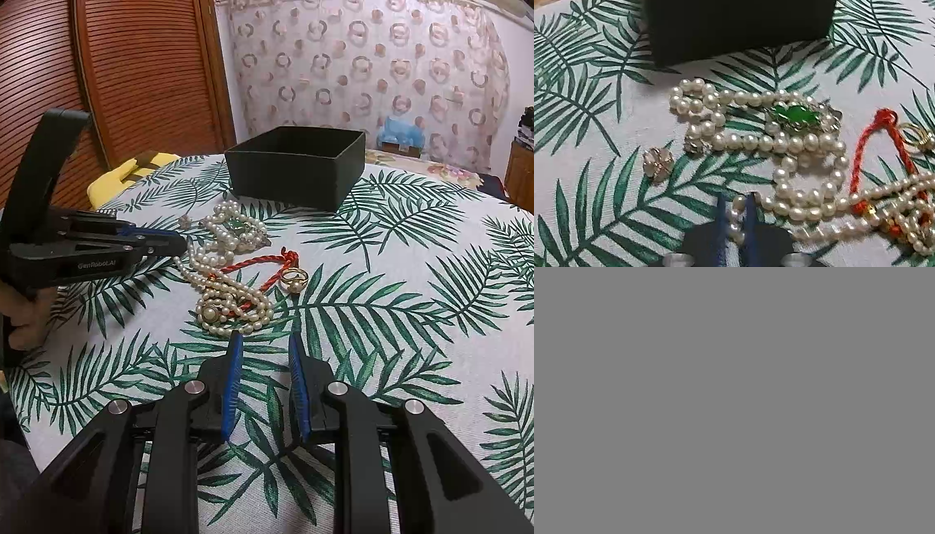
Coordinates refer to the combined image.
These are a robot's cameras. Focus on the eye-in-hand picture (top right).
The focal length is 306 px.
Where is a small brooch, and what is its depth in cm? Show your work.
Location: (658, 163)
Endpoints: (642, 165), (673, 165)
Apparent size = 673 - 642 = 31 px
Real size ≈ 1.5 cm
Distance = focal length · real size / apparent size = 306 · 1.5 / 31 = 14.8 cm
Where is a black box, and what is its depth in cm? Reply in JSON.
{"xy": [737, 6], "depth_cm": 17.0}
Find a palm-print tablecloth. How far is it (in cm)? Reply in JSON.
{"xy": [538, 185], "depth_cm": 13.3}
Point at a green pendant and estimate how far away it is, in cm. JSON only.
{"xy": [794, 116], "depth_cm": 14.9}
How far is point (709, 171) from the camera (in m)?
0.143
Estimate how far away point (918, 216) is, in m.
0.123
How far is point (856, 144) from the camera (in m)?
0.155
